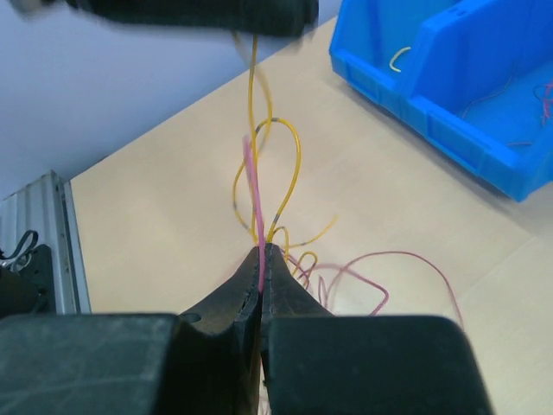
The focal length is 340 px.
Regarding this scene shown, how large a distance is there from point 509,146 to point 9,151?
2.292ft

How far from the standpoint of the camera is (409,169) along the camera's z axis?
1.179 feet

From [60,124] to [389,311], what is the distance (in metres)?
0.58

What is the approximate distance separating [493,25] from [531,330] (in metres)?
0.28

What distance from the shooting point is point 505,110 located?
0.37 meters

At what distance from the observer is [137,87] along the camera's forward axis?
582 mm

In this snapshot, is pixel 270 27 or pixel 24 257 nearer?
pixel 270 27

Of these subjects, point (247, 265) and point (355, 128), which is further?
point (355, 128)

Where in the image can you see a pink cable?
(261,238)

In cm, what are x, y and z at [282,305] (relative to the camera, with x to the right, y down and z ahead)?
(0.1, 2.3, 8.2)

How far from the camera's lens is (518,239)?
28.0 centimetres

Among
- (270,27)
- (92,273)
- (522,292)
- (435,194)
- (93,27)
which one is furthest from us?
(93,27)

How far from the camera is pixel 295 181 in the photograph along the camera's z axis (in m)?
0.39

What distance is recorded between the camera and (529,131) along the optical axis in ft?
1.11

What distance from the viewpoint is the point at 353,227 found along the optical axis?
336 mm

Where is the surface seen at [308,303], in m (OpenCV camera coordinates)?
(0.007, 0.023, 0.085)

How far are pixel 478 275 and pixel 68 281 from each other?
0.44 metres

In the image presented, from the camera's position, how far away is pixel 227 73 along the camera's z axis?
2.105 feet
